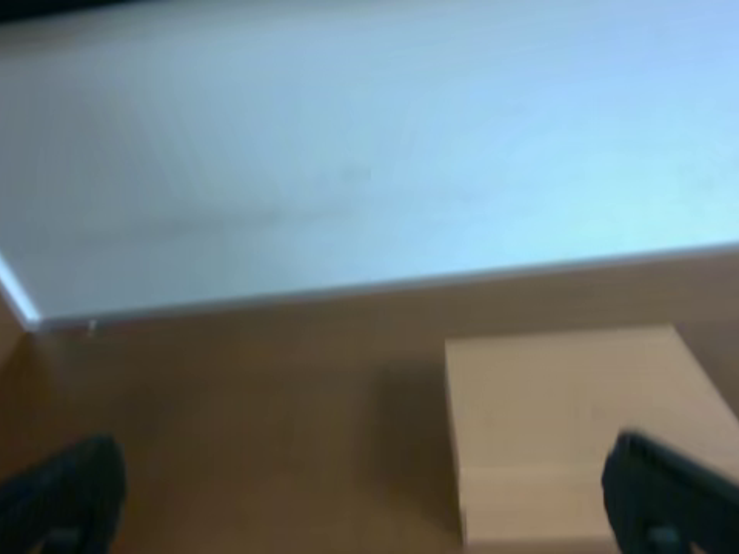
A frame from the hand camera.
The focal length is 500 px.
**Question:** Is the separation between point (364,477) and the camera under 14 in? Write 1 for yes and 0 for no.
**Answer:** 0

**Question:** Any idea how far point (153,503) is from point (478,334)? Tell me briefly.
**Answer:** Roughly 15.3 in in a straight line.

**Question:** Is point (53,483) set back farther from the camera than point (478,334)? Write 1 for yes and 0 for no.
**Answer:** 0

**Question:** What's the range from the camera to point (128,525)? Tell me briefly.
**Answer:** 17.8 in, roughly.

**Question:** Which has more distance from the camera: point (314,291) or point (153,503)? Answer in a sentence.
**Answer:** The farther one is point (314,291).

